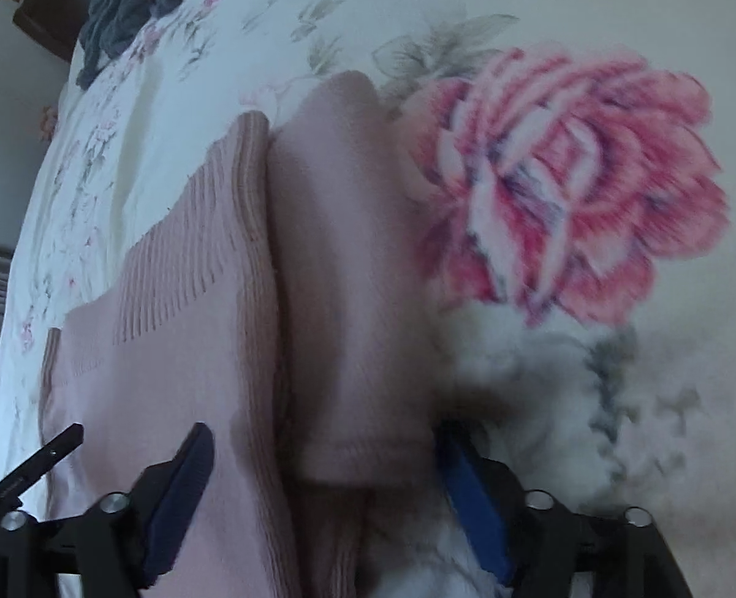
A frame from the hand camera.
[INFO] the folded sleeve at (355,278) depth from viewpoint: 4.5 inches
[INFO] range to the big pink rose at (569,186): 3.7 inches
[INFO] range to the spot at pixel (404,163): 5.4 inches
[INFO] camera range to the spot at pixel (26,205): 42.9 inches
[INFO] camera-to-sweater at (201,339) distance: 5.6 inches
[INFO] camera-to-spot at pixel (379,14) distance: 6.2 inches
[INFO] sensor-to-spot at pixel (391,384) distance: 3.9 inches
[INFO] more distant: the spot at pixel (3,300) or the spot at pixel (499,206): the spot at pixel (3,300)
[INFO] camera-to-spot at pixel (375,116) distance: 5.1 inches
